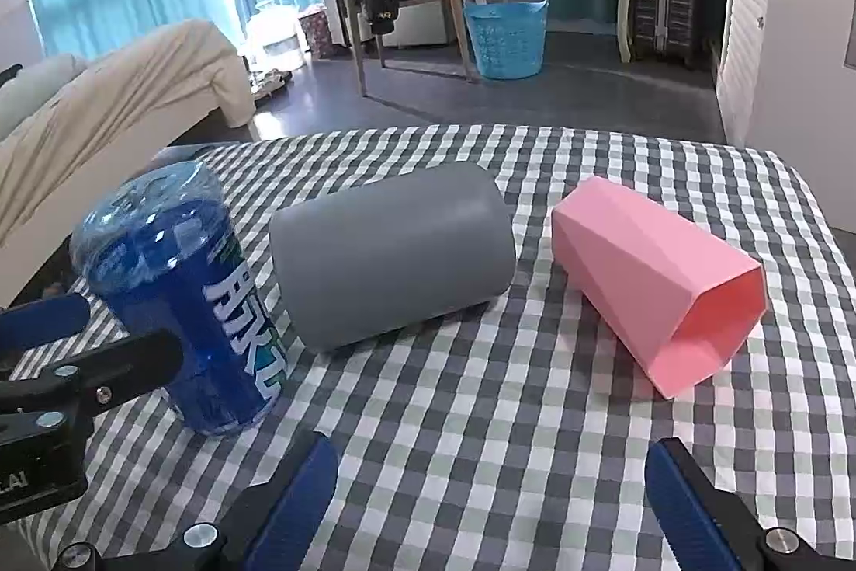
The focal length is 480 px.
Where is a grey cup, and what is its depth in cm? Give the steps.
Location: (393, 266)
Endpoints: (278, 290), (511, 217)
Size in pixels = √((511 − 278)² + (290 − 217)²) = 244 px
True size ≈ 10.4 cm
Depth = focal length × true size / size in pixels = 480 × 10.4 / 244 = 20.5 cm
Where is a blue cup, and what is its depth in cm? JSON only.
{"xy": [182, 300], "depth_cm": 14.7}
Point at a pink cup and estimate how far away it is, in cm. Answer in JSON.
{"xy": [656, 281], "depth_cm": 17.0}
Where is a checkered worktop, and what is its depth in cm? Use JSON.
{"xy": [493, 529], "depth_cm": 16.6}
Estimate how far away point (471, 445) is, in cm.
19.1
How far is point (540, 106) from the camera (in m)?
1.648
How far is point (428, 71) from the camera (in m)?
2.020
